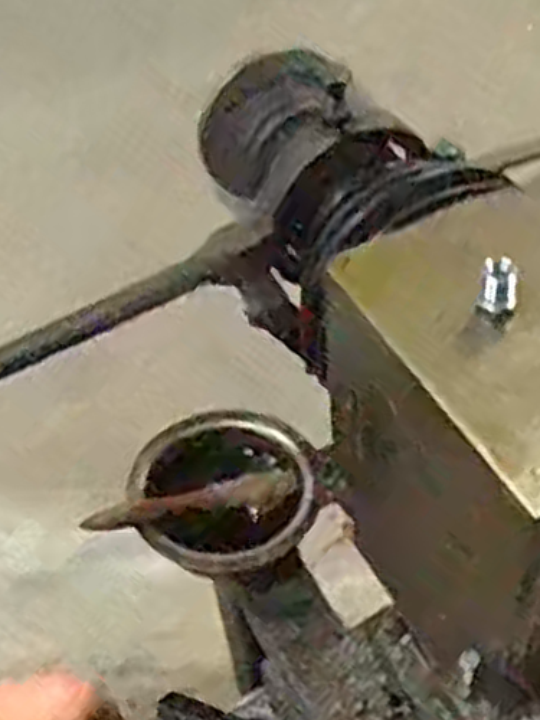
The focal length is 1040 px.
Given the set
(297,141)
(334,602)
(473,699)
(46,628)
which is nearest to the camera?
(473,699)

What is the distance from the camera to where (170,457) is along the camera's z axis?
29.20 inches

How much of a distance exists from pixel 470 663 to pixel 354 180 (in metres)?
0.302

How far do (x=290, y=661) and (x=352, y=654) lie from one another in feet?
0.150

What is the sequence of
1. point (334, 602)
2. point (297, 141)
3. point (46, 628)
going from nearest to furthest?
point (297, 141) < point (334, 602) < point (46, 628)

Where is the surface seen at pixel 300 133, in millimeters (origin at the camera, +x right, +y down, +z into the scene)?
(18, -131, 627)

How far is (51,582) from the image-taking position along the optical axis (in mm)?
1441

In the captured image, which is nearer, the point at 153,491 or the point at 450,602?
the point at 450,602

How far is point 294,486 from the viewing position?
737 millimetres

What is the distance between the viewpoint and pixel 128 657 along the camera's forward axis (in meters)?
1.522

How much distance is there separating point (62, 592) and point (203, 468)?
2.641ft

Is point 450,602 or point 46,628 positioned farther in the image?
point 46,628

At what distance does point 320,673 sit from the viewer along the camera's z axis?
0.695 metres

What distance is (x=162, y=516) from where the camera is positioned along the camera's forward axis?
71.6 centimetres

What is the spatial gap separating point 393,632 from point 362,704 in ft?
0.174

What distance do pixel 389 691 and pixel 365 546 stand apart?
3.81 inches

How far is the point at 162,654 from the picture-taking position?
1.538 meters

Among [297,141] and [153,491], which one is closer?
[297,141]

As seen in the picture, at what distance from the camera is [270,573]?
2.359 ft

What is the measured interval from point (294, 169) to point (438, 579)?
272 mm

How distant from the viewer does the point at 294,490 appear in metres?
0.735

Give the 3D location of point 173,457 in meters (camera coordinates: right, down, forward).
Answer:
(-0.069, 0.070, 0.740)

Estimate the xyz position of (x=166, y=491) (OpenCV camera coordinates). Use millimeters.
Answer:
(-73, 93, 726)
